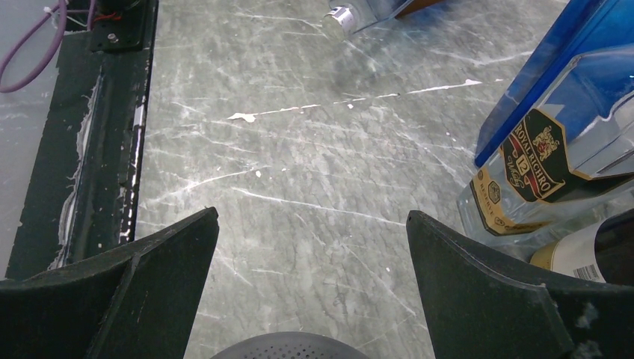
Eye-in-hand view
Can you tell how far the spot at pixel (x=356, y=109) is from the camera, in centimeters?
About 40.4cm
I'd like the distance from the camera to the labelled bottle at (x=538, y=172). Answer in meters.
About 0.212m
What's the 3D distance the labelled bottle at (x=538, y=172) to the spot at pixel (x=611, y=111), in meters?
About 0.056m
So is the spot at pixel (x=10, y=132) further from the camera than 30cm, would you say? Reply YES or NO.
YES
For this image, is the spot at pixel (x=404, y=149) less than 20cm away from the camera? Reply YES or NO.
NO
